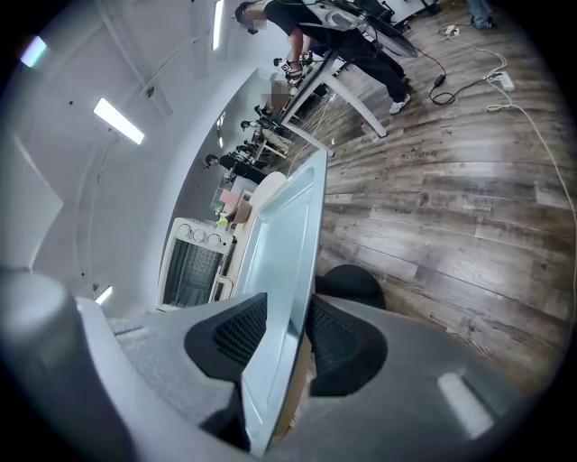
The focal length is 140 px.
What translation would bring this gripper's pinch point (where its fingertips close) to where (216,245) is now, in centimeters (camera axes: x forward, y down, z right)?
(41.3, 1.9, -27.6)

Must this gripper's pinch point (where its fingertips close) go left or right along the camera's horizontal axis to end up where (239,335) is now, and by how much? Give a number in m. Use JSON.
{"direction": "left", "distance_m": 0.022}

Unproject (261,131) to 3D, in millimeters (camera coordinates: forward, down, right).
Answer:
(3310, -2694, -707)

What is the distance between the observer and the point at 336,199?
120.1cm

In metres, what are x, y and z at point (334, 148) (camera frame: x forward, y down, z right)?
(1.501, -0.985, 0.587)

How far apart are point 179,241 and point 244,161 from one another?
2.665 meters

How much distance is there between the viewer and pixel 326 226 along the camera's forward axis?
121.0cm

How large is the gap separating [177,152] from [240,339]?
4.117 metres

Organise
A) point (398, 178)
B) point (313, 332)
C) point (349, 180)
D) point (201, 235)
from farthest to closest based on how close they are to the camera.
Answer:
point (349, 180) > point (398, 178) > point (201, 235) > point (313, 332)

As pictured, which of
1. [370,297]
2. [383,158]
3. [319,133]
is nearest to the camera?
[370,297]

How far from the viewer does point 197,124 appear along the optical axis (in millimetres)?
2617

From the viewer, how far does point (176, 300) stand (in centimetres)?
50.2

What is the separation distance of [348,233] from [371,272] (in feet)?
1.121

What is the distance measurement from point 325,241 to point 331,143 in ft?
4.318

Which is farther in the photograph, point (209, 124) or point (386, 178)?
point (209, 124)

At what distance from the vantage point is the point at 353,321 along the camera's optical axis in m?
0.062

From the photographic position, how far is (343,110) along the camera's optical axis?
156.1 cm

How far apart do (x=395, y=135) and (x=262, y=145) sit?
317.5cm

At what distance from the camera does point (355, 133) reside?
3.948 feet

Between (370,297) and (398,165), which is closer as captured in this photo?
(370,297)

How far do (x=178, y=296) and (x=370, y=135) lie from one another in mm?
1747

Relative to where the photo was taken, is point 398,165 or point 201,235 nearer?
point 201,235

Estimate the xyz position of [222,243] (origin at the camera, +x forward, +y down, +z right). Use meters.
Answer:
(0.528, 0.062, -0.263)

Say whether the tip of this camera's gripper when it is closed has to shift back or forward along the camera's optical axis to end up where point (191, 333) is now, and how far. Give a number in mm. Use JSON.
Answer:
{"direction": "back", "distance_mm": 63}

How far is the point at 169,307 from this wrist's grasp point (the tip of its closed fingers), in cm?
67.5

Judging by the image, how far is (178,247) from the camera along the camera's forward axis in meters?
0.497

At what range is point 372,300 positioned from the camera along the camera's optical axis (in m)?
0.612
